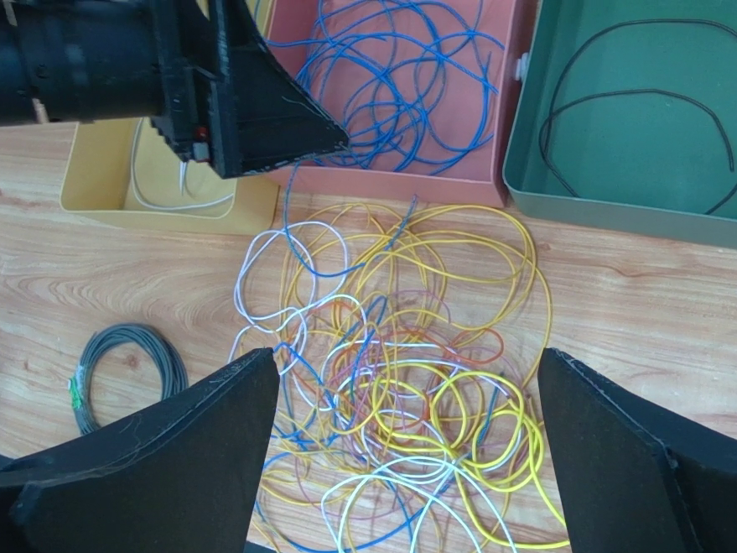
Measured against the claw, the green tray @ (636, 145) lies right.
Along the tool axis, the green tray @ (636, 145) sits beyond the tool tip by 24.1 cm.
